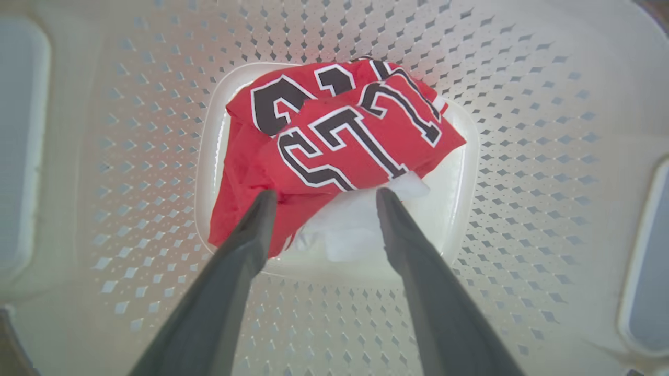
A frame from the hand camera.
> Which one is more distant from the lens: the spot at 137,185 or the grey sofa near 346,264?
Not in this picture
> Locate the perforated oval cream basket with one point.
522,130
